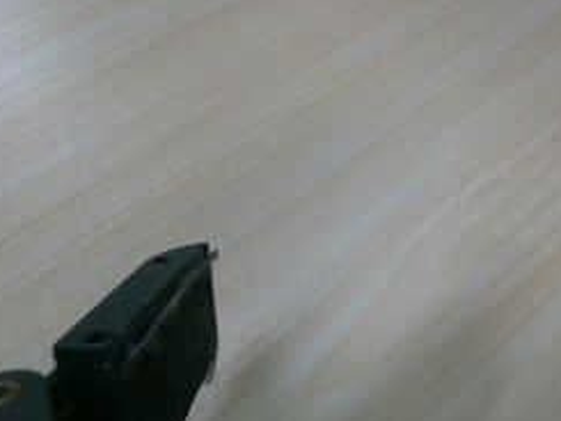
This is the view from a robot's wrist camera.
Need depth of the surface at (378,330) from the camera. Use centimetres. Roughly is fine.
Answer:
12 cm.
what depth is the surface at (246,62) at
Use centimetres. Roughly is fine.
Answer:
17 cm.
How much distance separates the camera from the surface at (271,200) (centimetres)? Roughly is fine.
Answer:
14 cm.
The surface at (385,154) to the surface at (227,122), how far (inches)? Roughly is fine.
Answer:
2 in.
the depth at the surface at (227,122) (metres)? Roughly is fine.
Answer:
0.16 m.
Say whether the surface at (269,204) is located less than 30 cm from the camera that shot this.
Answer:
Yes.
